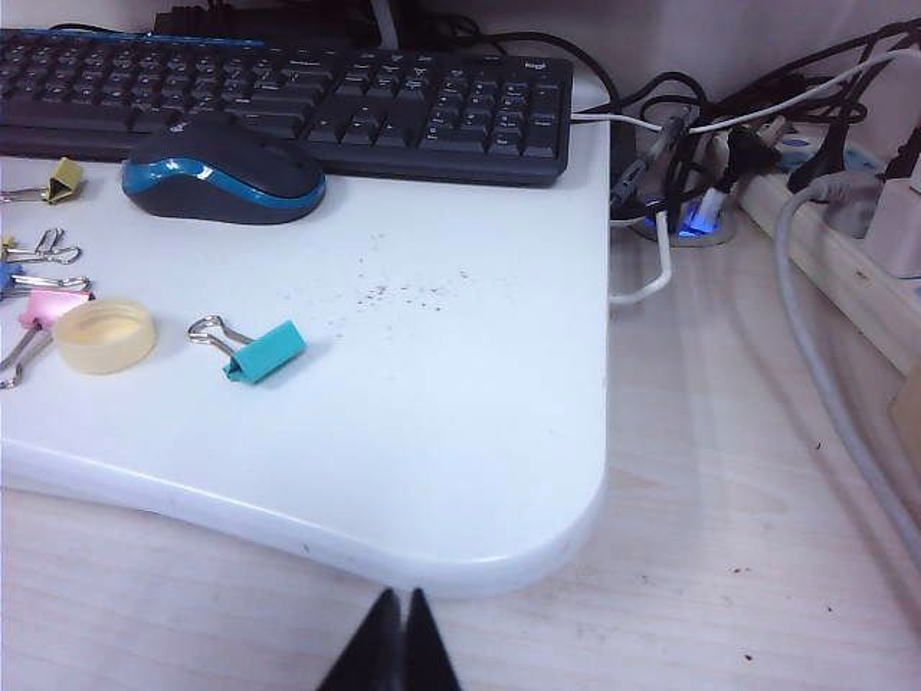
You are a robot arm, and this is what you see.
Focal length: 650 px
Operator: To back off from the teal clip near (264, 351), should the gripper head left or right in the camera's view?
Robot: right
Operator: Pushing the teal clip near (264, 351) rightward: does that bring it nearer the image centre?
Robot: yes
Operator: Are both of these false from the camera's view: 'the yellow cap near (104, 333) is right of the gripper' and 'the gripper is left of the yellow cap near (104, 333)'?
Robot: yes
